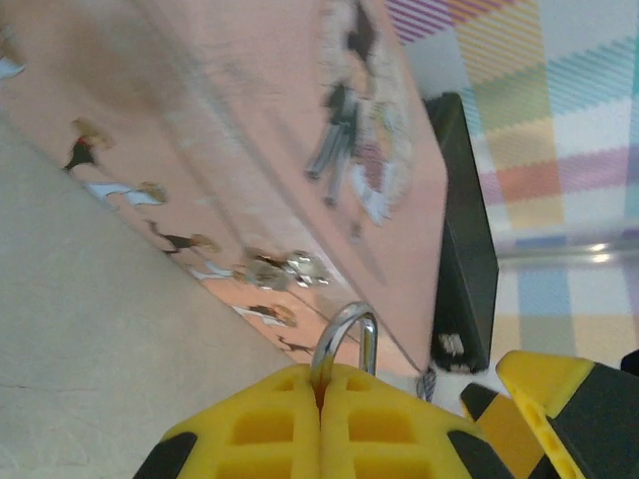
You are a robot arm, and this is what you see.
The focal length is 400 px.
- How far off is pixel (598, 335) from whoever took this picture?
- 69.3 centimeters.
- Find the depth of pixel (146, 285).
- 17.7 centimeters.
- Estimate the extra distance from the camera to pixel (609, 337) compared with pixel (240, 44).
- 56.6 centimeters.
- Estimate the real-world distance between pixel (88, 436) and pixel (240, 44).
- 15.2 centimeters.
- What's the range from the camera to pixel (15, 301)?
- 13.4 centimeters.
- Distance of pixel (88, 436) from the lens?
- 15.0 centimeters.
- What's the distance to pixel (284, 67) from the camera position?
- 13.7 centimeters.
